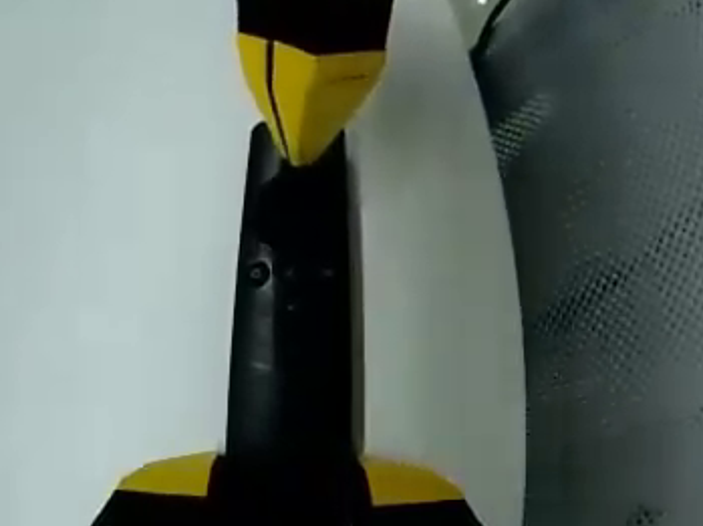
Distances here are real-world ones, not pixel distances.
Q: Find the distance between the spot at pixel column 5, row 186 and the spot at pixel column 234, row 351.
A: 0.142 meters
Q: Compute the depth of the spot at pixel column 222, row 31 in camera coordinates.
A: 0.196 meters
Q: farther from camera: the spot at pixel column 234, row 351 than the spot at pixel column 442, row 234? Yes or no?
A: no
Q: If you measured from the camera, would the spot at pixel column 5, row 186 or the spot at pixel column 641, row 404 be closer?
A: the spot at pixel column 641, row 404
Q: hey which is further back, the spot at pixel column 178, row 379 or the spot at pixel column 172, row 146
A: the spot at pixel column 172, row 146
Q: Tell me how far it is between the spot at pixel column 178, row 379 and the spot at pixel column 222, row 31.
A: 0.177 meters
